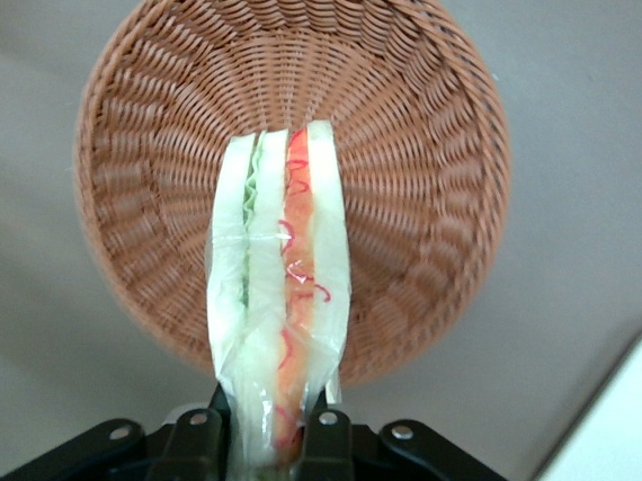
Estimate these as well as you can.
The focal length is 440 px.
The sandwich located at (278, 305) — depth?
~15.6 cm
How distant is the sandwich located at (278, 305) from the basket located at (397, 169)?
~18.6 cm
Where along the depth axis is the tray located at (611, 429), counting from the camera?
~34.9 cm
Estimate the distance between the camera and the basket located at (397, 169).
~31.2 cm
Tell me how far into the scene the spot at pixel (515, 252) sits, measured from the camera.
~33.0 cm
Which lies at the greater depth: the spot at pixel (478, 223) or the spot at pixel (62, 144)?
The spot at pixel (62, 144)
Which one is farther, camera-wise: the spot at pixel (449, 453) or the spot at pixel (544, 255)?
The spot at pixel (544, 255)
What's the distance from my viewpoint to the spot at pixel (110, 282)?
~31.7 cm
